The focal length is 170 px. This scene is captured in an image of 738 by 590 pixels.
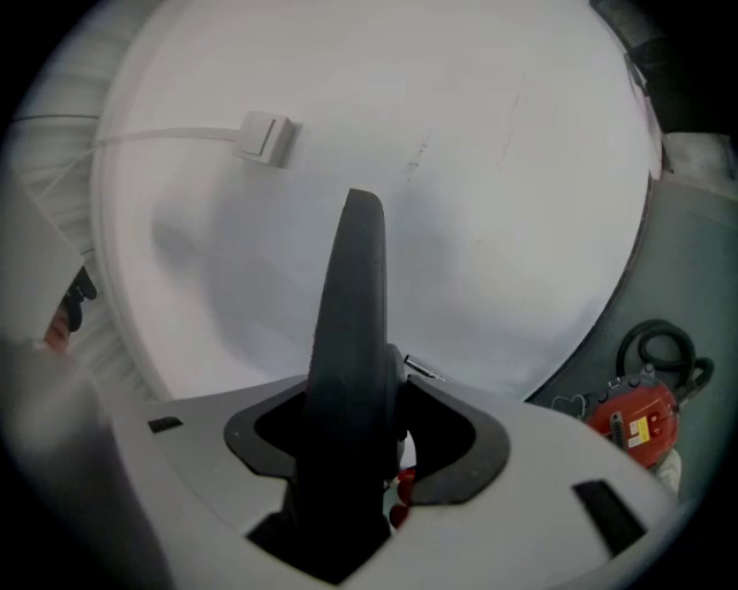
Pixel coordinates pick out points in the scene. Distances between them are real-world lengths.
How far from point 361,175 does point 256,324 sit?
446mm

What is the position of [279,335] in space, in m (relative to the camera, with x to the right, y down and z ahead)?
(-0.250, 0.115, 0.441)

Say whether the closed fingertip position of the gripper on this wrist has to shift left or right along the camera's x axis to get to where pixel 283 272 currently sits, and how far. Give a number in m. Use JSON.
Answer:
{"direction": "left", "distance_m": 0.184}

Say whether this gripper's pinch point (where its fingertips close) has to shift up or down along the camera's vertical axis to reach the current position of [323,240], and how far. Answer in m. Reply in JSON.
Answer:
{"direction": "up", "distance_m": 0.157}

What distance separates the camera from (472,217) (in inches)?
11.05

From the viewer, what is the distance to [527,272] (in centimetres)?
31.5

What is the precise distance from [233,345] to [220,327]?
0.07 meters

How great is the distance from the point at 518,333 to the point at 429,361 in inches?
10.34

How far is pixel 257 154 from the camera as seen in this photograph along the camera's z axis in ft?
0.71

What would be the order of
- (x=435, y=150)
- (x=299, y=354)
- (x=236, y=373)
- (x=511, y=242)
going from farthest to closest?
1. (x=236, y=373)
2. (x=299, y=354)
3. (x=511, y=242)
4. (x=435, y=150)

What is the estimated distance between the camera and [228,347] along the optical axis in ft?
1.61

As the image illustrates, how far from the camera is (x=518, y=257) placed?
30.3 cm

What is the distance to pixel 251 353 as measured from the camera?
487 millimetres

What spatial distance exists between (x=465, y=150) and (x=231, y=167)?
455mm

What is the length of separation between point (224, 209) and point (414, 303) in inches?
18.61

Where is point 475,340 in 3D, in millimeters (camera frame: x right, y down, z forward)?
(272, 120, 405)

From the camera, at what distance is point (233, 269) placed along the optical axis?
14.10 inches

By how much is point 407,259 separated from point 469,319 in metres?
0.21

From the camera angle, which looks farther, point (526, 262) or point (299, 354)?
point (299, 354)

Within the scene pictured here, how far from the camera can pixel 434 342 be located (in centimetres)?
41.5

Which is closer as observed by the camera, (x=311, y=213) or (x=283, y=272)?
(x=311, y=213)

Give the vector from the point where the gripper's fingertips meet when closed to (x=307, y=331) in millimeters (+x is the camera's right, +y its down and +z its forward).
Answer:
(-154, 42, 318)

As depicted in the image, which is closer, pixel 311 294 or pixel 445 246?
pixel 445 246

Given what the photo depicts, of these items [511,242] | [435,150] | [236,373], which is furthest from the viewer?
[236,373]

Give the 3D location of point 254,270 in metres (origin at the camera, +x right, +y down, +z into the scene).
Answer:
(-0.268, -0.056, 0.357)

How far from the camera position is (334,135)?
0.771ft

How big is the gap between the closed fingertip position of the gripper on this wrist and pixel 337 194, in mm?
295
